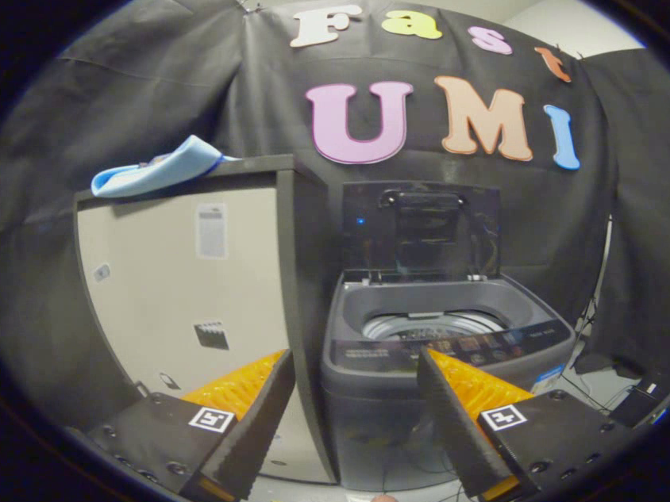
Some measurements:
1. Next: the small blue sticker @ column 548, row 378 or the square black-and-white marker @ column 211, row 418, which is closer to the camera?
Weighing the small blue sticker @ column 548, row 378 against the square black-and-white marker @ column 211, row 418 for camera distance, the nearer is the square black-and-white marker.
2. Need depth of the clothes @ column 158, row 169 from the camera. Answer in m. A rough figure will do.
The clothes @ column 158, row 169 has a depth from the camera of 0.21 m.
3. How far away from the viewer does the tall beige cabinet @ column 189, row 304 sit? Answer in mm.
In camera coordinates, the tall beige cabinet @ column 189, row 304 has a depth of 262 mm.
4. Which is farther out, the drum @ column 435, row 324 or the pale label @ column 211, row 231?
Comparing the pale label @ column 211, row 231 and the drum @ column 435, row 324, the more distant object is the drum.
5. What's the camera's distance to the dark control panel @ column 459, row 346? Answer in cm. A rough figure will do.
Seen from the camera, the dark control panel @ column 459, row 346 lies at a depth of 30 cm.
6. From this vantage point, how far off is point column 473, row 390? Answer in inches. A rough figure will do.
Point column 473, row 390 lies at roughly 3 in from the camera.
